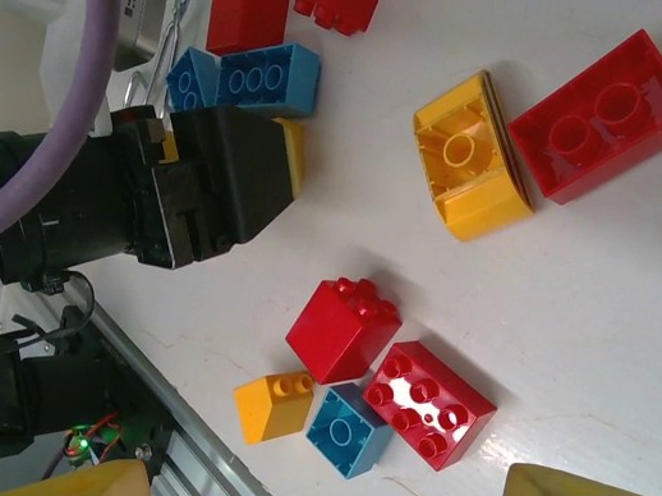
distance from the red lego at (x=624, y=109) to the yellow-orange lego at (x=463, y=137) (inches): 2
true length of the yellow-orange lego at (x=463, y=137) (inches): 2
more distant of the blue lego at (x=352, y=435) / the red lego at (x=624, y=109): blue lego
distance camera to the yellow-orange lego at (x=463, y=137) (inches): 8
